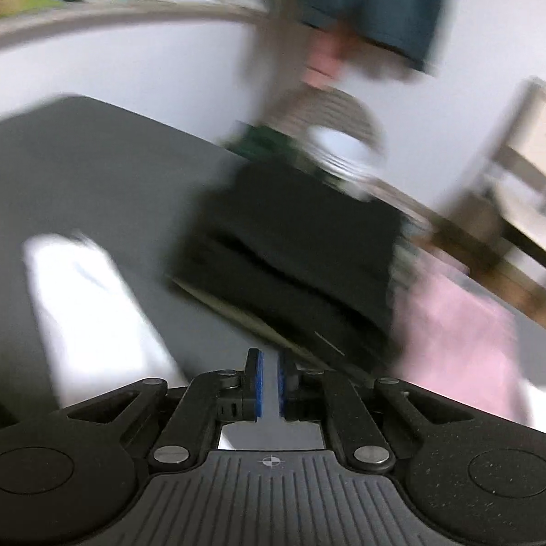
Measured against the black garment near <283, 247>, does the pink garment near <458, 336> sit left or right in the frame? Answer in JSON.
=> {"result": "right"}
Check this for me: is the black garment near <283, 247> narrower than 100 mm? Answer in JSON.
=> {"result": false}
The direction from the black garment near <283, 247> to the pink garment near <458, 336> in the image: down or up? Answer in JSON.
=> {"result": "down"}
